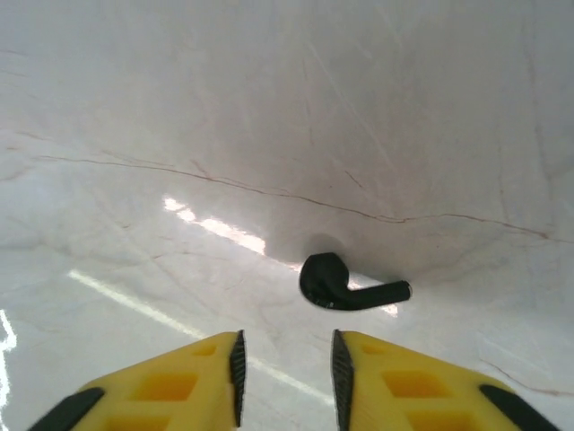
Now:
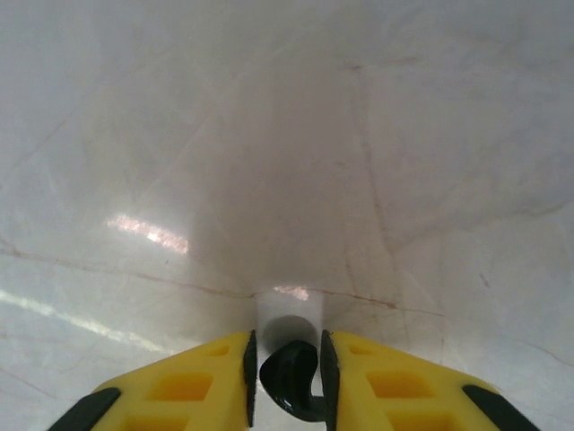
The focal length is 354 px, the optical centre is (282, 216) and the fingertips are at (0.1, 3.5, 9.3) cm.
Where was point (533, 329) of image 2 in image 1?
out of view
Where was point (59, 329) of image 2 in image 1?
[229, 249]
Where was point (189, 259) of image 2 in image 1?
[351, 185]
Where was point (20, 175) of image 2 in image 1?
[222, 110]
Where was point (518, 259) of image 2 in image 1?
out of view
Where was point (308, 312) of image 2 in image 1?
[456, 240]
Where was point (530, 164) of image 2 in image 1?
out of view
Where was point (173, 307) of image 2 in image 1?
[330, 230]
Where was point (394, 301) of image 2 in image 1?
[546, 231]
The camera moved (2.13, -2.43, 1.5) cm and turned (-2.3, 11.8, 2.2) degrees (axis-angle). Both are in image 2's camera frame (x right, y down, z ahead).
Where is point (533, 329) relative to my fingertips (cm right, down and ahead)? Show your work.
In image 1: out of view, so can't triangulate
Depth by eye ≈ 9.3 cm
Right of the camera = (x - centre x) · depth / focal length = (533 - 282) · 9.3 / 354 = 6.6 cm
Down from the camera = (y - centre y) · depth / focal length = (329 - 216) · 9.3 / 354 = 3.0 cm
From the fingertips = (right, down, depth) - fingertips = (6.6, 3.0, 9.3) - (0.1, 3.5, 9.3) = (6.5, -0.5, 0.0) cm
Would the fingertips close on that exact spot? no
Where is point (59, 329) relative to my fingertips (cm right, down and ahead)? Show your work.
In image 1: (229, 249)
Lens distortion: small
Corrected for the turn = (229, 249) rotated by (2.3, -11.8, -2.2) degrees = (152, 240)
Disparity in x = 152 - 59 = 93 px
Pixels from centre = 152 - 282 = -130 px
Depth = (focal length · move right - pixels from centre · move ahead) / disparity = (354 · 2.13 - (-130) · 1.5) / 93 = (754.02 - (-195)) / 93 = 949.02 / 93 = 10.2 cm
Right of the camera = (x - centre x) · depth / focal length = (59 - 282) · 10.2 / 354 = -6.4 cm
Down from the camera = (y - centre y) · depth / focal length = (329 - 216) · 10.2 / 354 = 3.3 cm
From the fingertips = (right, down, depth) - fingertips = (-6.4, 3.3, 10.2) - (0.1, 3.5, 9.3) = (-6.5, -0.2, 0.9) cm
Would the fingertips close on that exact spot? no
